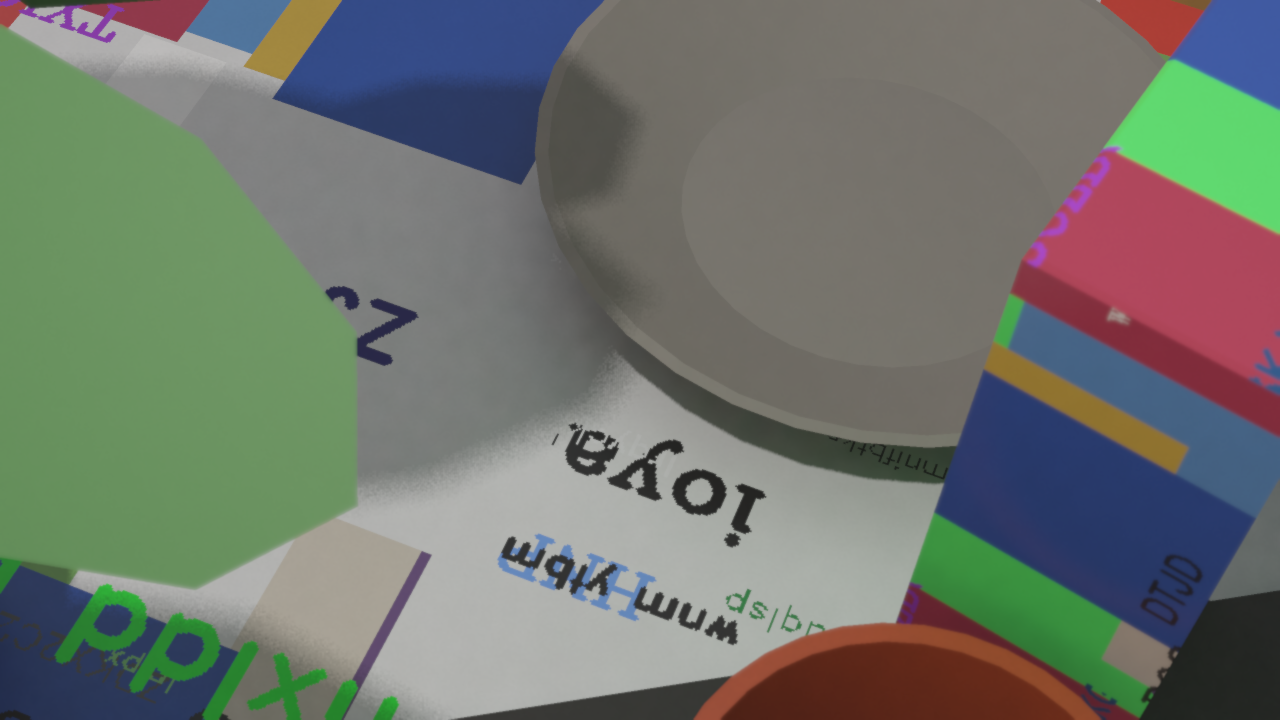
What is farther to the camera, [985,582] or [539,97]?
[539,97]

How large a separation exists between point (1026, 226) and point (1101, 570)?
0.696 ft

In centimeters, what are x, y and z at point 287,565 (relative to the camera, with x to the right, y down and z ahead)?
(-7.1, 4.1, 41.4)

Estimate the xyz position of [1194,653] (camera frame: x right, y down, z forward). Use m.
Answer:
(0.112, 0.059, 0.415)

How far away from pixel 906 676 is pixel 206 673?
0.162 meters

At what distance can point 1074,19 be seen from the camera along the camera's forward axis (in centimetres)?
49.6

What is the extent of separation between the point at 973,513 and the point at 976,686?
0.086ft

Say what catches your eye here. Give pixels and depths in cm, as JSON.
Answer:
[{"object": "plate", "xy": [826, 188], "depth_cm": 48.0}]

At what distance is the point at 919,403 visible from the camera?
1.422 feet

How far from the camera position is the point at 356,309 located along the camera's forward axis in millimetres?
454

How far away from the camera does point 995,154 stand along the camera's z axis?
0.490 metres

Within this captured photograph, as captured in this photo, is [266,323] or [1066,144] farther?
[1066,144]

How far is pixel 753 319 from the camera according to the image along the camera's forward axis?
45.5 cm

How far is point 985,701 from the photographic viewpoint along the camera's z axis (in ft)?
0.959

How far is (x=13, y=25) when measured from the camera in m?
0.498

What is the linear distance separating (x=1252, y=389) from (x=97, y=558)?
0.130m

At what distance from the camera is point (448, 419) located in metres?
0.438

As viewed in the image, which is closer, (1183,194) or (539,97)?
(1183,194)
